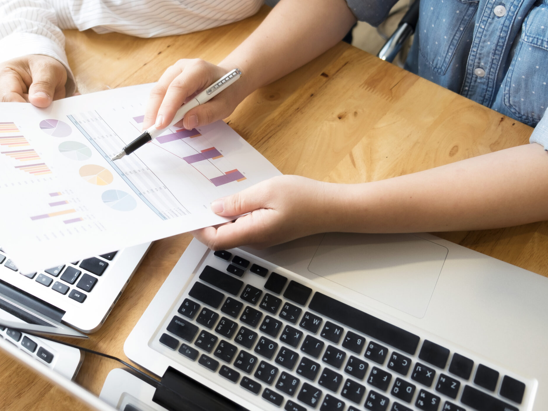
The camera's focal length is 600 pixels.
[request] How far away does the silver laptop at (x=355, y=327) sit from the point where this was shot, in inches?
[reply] Around 17.6 in.
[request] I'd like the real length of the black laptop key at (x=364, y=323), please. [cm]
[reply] Around 8.7 cm long.
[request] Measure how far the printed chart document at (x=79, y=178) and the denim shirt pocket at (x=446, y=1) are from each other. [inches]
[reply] About 16.4 in apart.
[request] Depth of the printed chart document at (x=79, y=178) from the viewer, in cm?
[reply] 49.8 cm from the camera.
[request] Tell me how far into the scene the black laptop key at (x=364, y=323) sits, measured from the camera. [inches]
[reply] Close to 17.6 in.
